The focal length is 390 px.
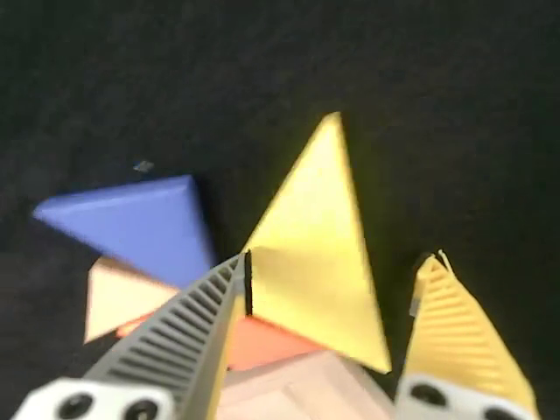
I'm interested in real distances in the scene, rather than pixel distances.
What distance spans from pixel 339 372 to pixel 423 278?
6.4 centimetres

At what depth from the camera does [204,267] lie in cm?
13.6

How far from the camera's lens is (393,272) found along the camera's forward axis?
135 millimetres

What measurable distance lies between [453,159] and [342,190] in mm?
32

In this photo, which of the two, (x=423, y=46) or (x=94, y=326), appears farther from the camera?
(x=94, y=326)

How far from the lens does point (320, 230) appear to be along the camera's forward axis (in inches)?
4.77

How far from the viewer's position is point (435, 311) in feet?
0.332

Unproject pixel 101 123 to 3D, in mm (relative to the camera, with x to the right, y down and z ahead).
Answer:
(-54, -27, 121)

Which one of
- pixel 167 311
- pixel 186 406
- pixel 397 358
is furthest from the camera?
pixel 397 358

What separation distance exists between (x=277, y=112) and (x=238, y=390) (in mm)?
120

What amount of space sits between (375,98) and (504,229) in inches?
2.29

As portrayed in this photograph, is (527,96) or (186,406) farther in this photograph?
(527,96)

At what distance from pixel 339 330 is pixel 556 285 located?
73 millimetres

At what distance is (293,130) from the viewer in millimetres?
115

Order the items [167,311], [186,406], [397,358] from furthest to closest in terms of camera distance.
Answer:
[397,358]
[167,311]
[186,406]

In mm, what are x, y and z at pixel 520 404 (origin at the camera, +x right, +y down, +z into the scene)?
(45, 36, 74)

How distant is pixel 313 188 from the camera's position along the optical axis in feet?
0.385

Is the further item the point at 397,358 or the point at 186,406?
the point at 397,358

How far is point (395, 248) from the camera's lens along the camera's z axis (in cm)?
13.0

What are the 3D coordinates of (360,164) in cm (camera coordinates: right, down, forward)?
(2.4, -1.4, 11.7)

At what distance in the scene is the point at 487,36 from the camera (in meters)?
0.097

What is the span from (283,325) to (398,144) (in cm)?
7.6

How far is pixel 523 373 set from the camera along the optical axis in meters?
0.150
